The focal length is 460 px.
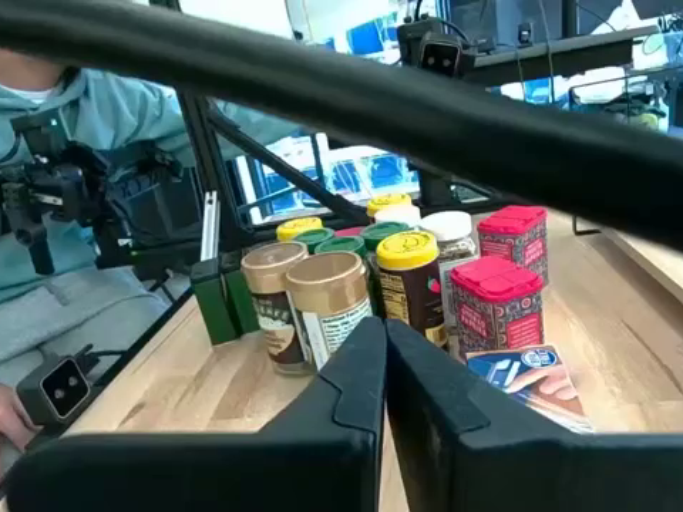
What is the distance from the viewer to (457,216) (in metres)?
0.401

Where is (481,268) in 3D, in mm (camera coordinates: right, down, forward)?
(99, 9, 325)

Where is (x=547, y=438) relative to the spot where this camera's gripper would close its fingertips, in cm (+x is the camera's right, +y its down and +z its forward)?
(0.7, -0.4, -7.1)

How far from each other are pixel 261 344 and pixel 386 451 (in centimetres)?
20.7

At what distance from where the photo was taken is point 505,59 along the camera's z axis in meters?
1.113

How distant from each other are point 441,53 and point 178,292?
0.489m

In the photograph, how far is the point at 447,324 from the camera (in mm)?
389

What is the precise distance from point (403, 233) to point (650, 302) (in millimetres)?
235

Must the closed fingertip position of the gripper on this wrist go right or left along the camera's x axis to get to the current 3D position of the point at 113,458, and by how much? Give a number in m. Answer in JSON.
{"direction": "left", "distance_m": 0.027}

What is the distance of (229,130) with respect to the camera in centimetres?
72.8

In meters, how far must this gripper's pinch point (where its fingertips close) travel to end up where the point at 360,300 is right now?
0.232

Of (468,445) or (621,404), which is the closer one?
(468,445)

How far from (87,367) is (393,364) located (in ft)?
1.504

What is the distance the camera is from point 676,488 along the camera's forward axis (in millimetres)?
35

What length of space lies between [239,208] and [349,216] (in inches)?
7.82

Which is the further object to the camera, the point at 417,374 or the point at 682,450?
the point at 417,374

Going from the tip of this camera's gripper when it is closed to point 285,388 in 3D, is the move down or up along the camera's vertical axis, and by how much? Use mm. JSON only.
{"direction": "down", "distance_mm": 97}

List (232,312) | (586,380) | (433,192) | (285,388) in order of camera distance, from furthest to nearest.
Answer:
1. (433,192)
2. (232,312)
3. (285,388)
4. (586,380)

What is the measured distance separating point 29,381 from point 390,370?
425mm

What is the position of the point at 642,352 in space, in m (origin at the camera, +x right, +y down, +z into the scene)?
(0.231, 0.074, 0.350)

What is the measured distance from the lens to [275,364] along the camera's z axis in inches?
16.00

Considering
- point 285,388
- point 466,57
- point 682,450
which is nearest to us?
point 682,450

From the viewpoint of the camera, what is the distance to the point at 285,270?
14.72 inches

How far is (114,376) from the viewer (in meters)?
0.479

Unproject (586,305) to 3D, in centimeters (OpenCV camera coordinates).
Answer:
(22.8, 4.6, 42.5)

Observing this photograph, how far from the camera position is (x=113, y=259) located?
859mm

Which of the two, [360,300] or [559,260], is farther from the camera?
[559,260]
